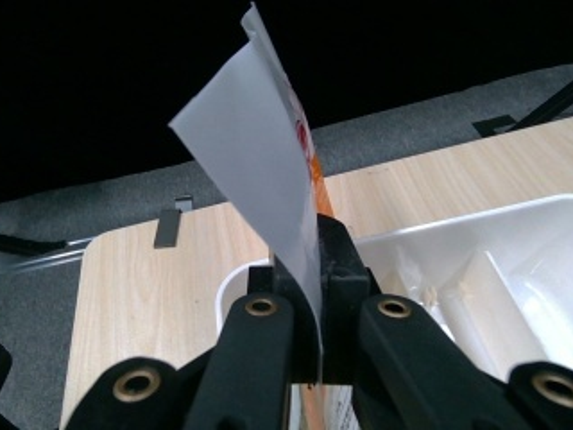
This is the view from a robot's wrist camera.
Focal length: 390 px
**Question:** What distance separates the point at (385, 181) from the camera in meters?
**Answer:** From the viewpoint of this photo, the point at (385, 181) is 0.38 meters away.

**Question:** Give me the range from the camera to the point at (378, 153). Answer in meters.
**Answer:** Measured from the camera, the point at (378, 153) is 1.28 meters away.

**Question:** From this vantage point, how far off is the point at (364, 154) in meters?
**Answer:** The estimated depth of the point at (364, 154) from the camera is 1.28 meters.

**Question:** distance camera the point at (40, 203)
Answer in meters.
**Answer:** The camera sees the point at (40, 203) at a depth of 1.35 meters.

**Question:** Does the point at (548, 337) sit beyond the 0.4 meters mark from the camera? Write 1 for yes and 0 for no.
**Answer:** 0

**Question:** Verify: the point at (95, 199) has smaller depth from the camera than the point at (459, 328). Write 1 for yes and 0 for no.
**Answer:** 0

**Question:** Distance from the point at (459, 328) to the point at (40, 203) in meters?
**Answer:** The point at (40, 203) and the point at (459, 328) are 1.48 meters apart.

